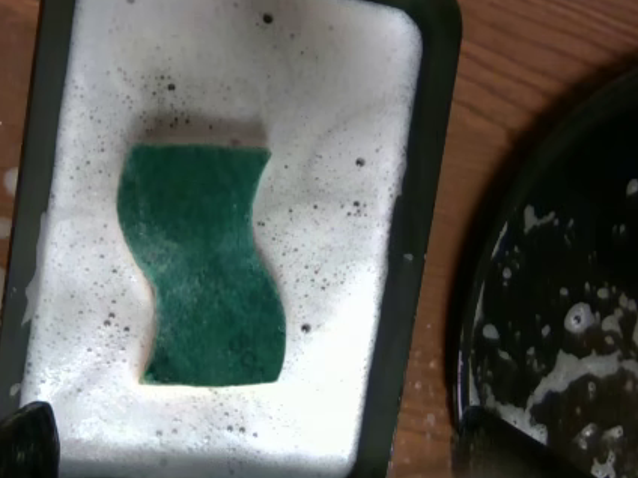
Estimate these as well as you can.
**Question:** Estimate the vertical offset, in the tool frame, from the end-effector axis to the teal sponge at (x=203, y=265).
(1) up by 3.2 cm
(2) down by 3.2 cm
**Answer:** 2

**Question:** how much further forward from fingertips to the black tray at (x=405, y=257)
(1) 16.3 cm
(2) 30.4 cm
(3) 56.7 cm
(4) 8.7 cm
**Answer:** 1

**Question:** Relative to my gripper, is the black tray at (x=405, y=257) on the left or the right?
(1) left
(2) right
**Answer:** 2

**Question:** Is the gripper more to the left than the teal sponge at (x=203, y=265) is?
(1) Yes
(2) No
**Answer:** 2

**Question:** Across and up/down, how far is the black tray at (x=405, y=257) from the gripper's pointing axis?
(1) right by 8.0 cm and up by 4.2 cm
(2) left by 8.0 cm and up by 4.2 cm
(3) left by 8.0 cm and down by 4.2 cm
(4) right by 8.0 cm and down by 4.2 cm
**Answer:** 4

